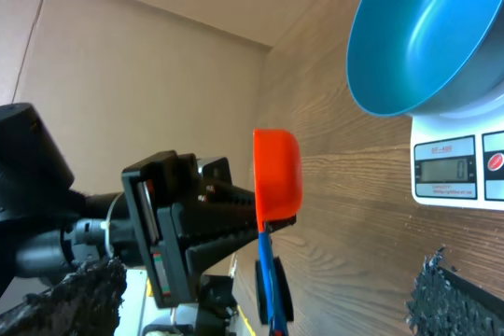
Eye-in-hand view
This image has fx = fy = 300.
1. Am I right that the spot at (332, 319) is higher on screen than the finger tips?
No.
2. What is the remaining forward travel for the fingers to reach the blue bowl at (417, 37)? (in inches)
About 10.4 in, forward only.
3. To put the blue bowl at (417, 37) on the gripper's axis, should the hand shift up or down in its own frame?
To aim directly at the blue bowl at (417, 37), the end effector must shift, in its own frame, up.
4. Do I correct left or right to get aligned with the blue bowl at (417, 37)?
Right, judging by the image.
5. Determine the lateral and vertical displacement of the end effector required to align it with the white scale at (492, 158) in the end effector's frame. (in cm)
Aligning the claw with the white scale at (492, 158) in the gripper's frame takes 17.7 cm to the right and 2.4 cm down.
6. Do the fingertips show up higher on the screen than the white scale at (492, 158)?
No.
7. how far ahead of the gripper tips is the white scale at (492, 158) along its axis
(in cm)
15.5 cm more.
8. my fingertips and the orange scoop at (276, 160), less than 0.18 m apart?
Yes
